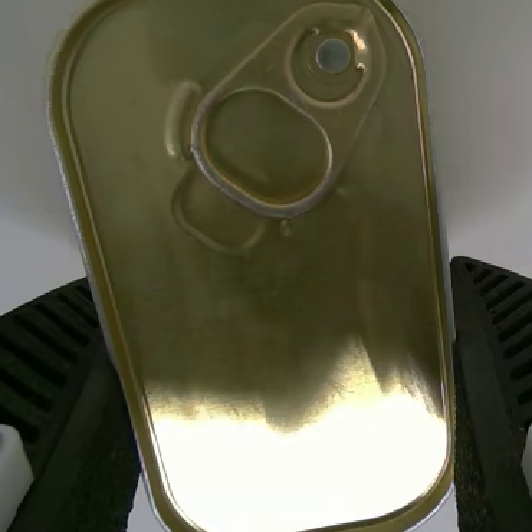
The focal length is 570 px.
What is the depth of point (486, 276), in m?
0.11
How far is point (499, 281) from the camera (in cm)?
10.7
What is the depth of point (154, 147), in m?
0.08
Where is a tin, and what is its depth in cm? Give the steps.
Pixel: (237, 112)
Opposite edges: (93, 288), (440, 235)
Apparent size = sqrt((440 - 93)^2 + (288 - 235)^2) = 351 px
Actual size: about 5.3 cm
Depth = focal length * actual size / apparent size = 570 * 5.3 / 351 = 8.6 cm
